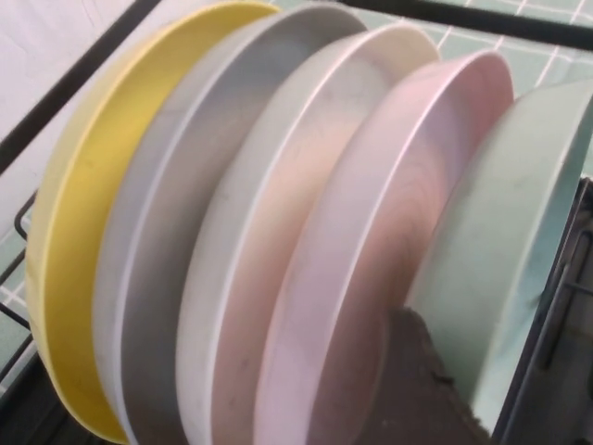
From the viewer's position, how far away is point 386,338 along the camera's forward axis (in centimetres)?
9.5

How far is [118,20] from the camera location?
43.5 centimetres

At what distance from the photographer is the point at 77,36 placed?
1.374ft

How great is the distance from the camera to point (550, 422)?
0.284 m

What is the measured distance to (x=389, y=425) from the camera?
0.065 metres

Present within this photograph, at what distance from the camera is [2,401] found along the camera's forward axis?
1.131 ft

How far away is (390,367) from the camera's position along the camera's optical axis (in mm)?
84

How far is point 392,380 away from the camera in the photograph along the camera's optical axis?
7.9 cm

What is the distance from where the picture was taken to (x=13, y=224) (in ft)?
1.384

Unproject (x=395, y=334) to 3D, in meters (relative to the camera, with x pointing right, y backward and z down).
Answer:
(0.017, -0.097, 0.018)

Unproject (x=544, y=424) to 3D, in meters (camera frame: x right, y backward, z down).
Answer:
(0.122, -0.284, 0.098)

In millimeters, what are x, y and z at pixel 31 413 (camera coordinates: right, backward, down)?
(-161, -343, 112)
